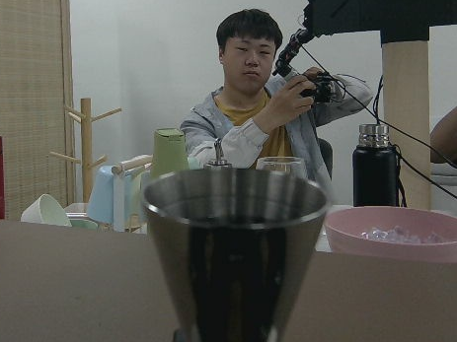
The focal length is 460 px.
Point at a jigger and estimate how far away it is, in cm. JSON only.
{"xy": [233, 232], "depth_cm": 14.4}
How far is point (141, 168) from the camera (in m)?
0.820
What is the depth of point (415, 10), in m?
1.013
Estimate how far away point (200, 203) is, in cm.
19.6
